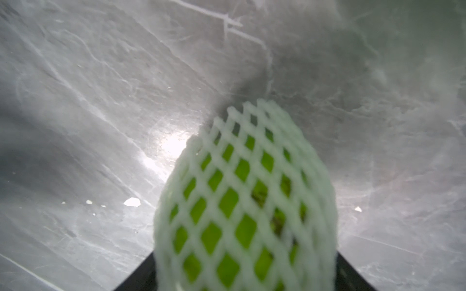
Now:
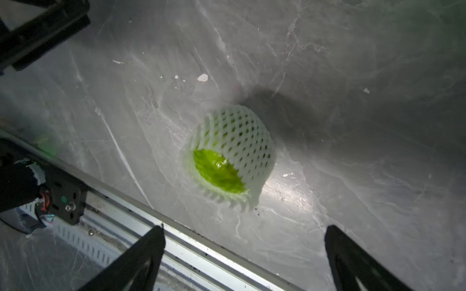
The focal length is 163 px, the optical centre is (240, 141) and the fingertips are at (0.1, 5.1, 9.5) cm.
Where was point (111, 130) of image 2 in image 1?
[16, 261]
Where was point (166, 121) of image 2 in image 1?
[96, 249]
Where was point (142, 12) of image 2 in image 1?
out of view
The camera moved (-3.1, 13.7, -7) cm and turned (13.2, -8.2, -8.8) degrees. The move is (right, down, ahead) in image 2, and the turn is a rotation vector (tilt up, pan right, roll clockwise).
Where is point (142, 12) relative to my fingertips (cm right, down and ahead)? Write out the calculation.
Same point in image 1: out of view, so can't triangulate
Depth ≈ 20.6 cm
Right of the camera ≈ -12.5 cm
Down from the camera ≈ -15.3 cm
Offset = (right, down, depth) - fingertips = (-12.5, -15.3, 20.6) - (0.1, 5.1, 9.5) = (-12.6, -20.4, 11.1) cm
Between the fingers? no
